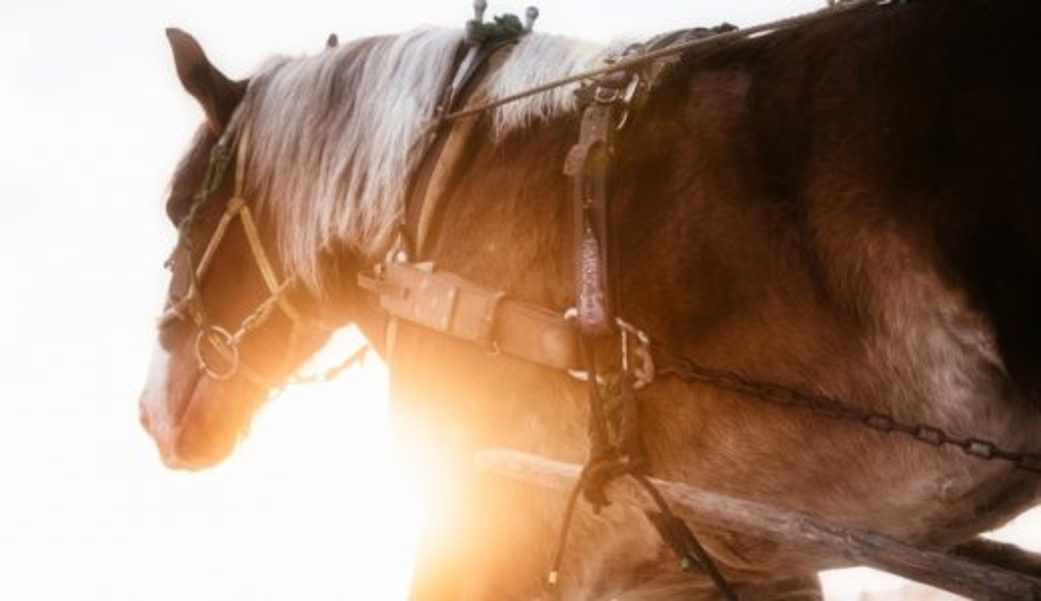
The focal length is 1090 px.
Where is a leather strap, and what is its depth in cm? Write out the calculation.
Position in the image: (475, 315)
Endpoints: (359, 275), (579, 353)
Size in the image = sqrt((579 - 359)**2 + (353 - 275)**2) = 233 px
Physical size ~ 33.3 cm
Depth = focal length * physical size / size in the image = 1090 * 33.3 / 233 = 155.8 cm
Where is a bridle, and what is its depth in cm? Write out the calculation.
Position in the image: (199, 271)
Endpoints: (235, 113), (237, 373)
Size in the image = sqrt((237 - 235)**2 + (373 - 113)**2) = 260 px
Physical size ~ 47.8 cm
Depth = focal length * physical size / size in the image = 1090 * 47.8 / 260 = 200.4 cm
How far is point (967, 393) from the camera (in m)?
1.30
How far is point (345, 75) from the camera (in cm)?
194.5
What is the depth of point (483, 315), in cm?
154.9
